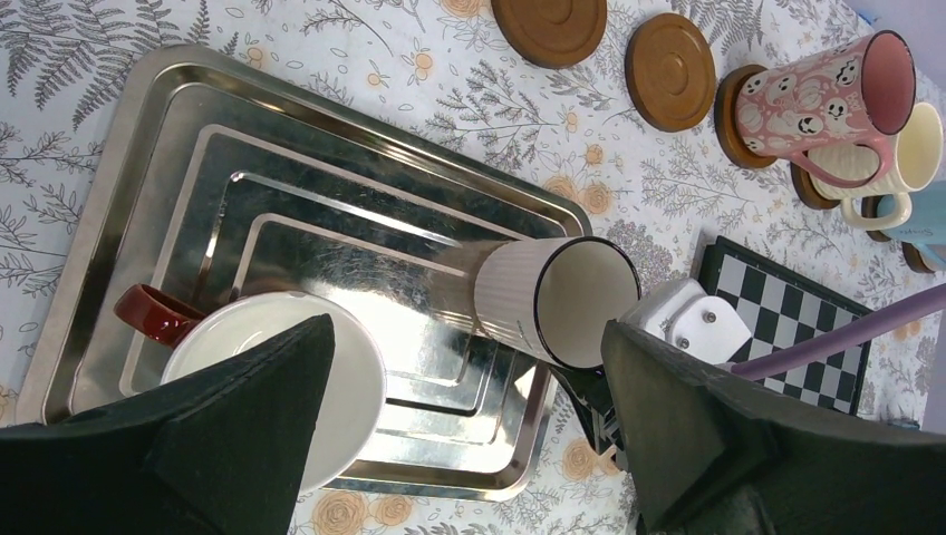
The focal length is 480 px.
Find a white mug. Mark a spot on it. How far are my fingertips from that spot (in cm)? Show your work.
Where the fingertips would meet: pixel (468, 333), depth ≈ 14.9 cm
White mug: pixel (530, 303), depth ≈ 28.7 cm
Ahead = object depth − fingertip depth = 28.7 − 14.9 = 13.8 cm
Right of the fingertips ≈ 3.5 cm
Down from the fingertips ≈ 0.0 cm
Straight-line distance = √(ahead² + right² + down²) = √(13.8² + 3.5² + 0.0²) = 14.2 cm
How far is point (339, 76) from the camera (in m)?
0.334
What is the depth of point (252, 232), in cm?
31.3
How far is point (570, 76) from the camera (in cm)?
41.6
